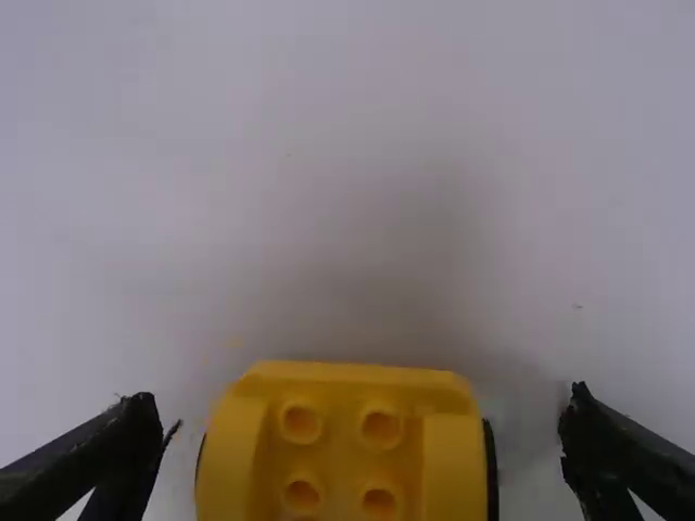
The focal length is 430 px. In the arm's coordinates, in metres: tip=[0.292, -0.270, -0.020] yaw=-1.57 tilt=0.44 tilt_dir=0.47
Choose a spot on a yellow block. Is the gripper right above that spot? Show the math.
Yellow block: pixel (342, 449)
Where the gripper would land: (358, 418)
Offset right in the image ≈ -0.002 m
Offset up in the image ≈ -0.002 m
Image right, in the arm's axes = (cos(yaw), sin(yaw)) = (cos(-1.57), sin(-1.57)) = (0.001, -1.000)
Image up, in the arm's axes = (-sin(yaw), cos(yaw)) = (1.000, 0.001)
Move = offset right · image right + offset up · image up = -0.002 · (0.001, -1.000) + (-0.002) · (1.000, 0.001) = (-0.002, 0.002) m
New position = tip + move = (0.292, -0.270) + (-0.002, 0.002) = (0.290, -0.268) m
Length of the move = √((-0.002)² + 0.002²) = 0.003 m
Lined up (within 0.02 m)? 0.003 < 0.02, so yes
